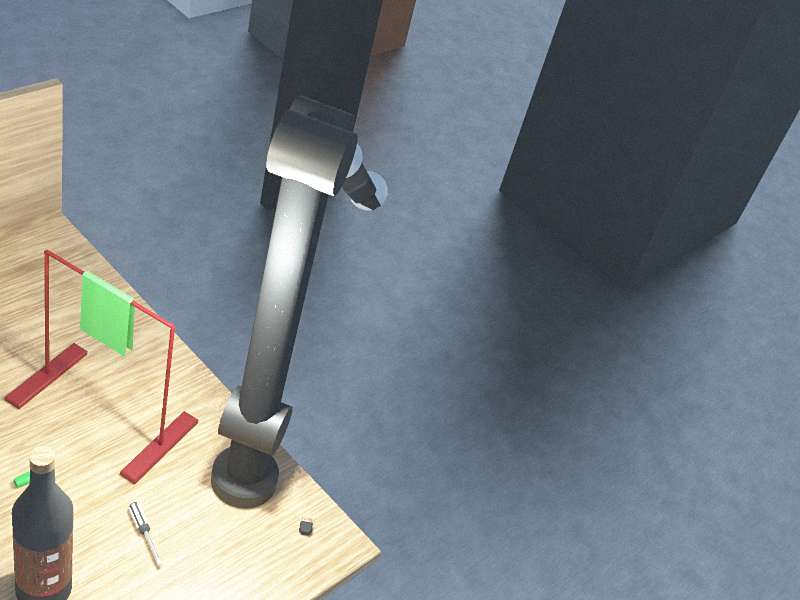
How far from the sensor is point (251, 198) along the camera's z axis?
10.757ft

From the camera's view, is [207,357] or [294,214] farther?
[207,357]

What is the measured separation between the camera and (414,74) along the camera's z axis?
400.2 centimetres

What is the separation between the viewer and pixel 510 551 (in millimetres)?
2545

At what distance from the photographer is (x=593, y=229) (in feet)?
10.980

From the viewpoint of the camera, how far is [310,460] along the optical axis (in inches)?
102.80

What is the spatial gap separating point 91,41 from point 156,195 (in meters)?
0.839

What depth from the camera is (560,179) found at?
337.0 centimetres

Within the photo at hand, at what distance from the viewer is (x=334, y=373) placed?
283.3 cm

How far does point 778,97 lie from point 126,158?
6.439 ft

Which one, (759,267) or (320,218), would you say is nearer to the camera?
(320,218)

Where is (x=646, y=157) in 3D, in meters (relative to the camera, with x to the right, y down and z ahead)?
(0.708, -0.410, 3.107)

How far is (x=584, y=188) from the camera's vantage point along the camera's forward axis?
3314mm

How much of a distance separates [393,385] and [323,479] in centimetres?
37.6

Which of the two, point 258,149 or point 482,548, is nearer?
point 482,548

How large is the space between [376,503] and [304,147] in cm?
144.9

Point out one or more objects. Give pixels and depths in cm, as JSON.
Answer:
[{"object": "screwdriver", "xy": [143, 526], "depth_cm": 160.7}]

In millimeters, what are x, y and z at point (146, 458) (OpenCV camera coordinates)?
(-399, 250, 1702)
